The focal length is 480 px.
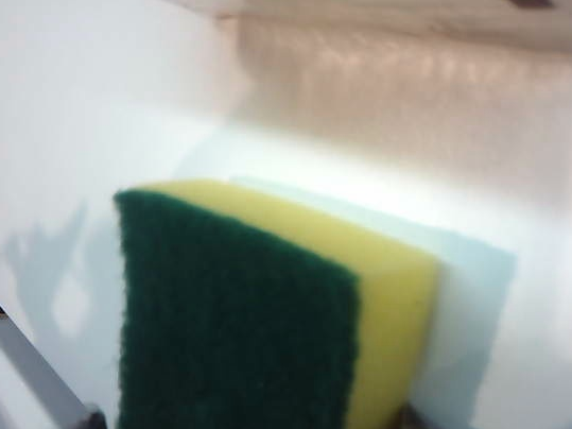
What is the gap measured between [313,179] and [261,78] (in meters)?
0.026

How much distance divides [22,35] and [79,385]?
0.444ft

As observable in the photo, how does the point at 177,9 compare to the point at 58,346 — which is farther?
the point at 58,346

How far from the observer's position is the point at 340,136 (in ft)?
0.311

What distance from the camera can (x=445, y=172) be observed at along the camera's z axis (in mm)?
81

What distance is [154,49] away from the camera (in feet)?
0.434

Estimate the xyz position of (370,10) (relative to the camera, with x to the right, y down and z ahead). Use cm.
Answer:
(1.3, -3.2, 7.7)

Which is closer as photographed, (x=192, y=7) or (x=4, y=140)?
(x=192, y=7)

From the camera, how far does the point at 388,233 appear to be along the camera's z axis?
0.295ft

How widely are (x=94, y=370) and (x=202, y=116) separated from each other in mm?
112

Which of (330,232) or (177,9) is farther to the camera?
(177,9)

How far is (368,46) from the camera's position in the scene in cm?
8.9

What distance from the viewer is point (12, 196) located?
21.3 cm

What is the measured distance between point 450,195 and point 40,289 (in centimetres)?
18.3

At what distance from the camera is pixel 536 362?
2.93 inches

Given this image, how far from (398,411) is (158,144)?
0.303 ft

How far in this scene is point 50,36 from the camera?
0.562ft

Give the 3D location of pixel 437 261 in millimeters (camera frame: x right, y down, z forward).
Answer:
(27, 8, 84)

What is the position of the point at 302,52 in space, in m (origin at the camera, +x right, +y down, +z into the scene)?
(0.003, -0.033, 0.099)

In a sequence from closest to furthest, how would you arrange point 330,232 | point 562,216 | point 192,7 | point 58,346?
point 562,216 < point 330,232 < point 192,7 < point 58,346

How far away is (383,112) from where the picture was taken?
0.289ft

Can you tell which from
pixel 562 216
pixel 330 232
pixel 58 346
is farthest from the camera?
pixel 58 346

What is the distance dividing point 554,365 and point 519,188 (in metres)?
0.028
